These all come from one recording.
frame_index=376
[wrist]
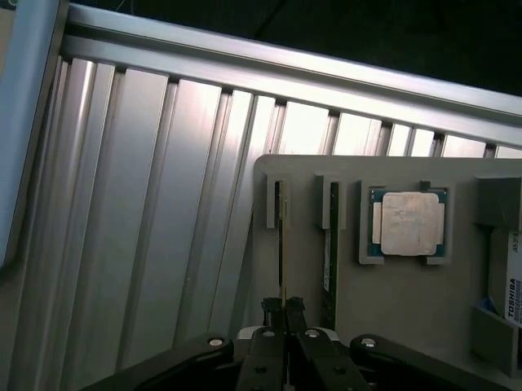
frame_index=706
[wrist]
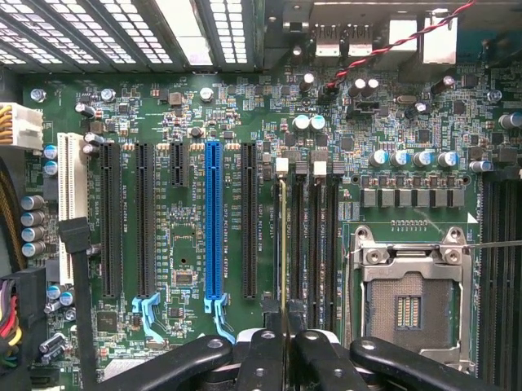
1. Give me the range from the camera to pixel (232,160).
about 19.2 cm
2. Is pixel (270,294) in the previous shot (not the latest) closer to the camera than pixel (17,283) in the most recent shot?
no
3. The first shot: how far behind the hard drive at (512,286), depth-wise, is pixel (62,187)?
about 3.2 cm
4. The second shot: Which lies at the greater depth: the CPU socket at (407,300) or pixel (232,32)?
the CPU socket at (407,300)
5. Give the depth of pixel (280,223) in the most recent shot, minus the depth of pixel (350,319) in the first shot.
-4.3 cm
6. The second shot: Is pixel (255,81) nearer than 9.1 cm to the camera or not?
no
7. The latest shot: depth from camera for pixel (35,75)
about 19.0 cm
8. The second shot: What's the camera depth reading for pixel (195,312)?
about 19.5 cm
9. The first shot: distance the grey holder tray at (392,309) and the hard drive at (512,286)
about 7.5 cm
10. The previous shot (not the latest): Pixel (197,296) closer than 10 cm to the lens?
no
